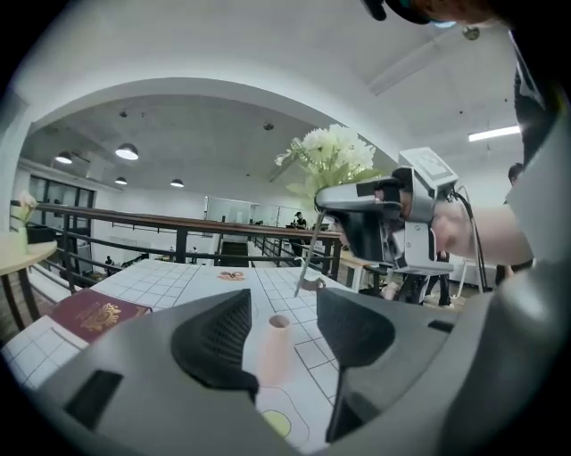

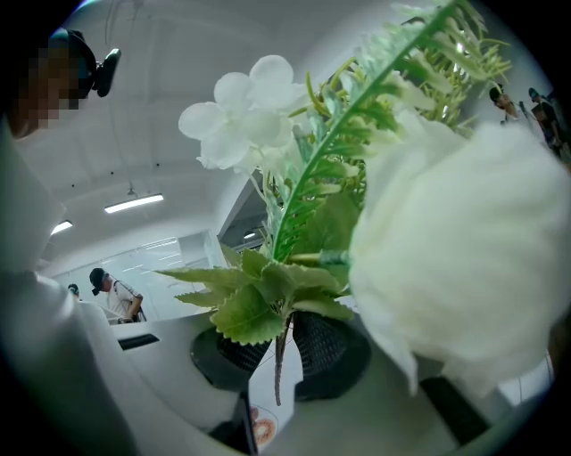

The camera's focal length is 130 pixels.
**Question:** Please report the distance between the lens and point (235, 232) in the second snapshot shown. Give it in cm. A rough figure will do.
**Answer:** 502 cm.

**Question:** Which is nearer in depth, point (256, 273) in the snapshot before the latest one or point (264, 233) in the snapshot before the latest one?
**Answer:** Point (256, 273) in the snapshot before the latest one.

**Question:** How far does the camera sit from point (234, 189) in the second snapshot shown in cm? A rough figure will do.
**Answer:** 215 cm.

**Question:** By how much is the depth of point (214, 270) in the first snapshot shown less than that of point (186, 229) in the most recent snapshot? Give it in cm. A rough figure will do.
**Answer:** 233 cm.

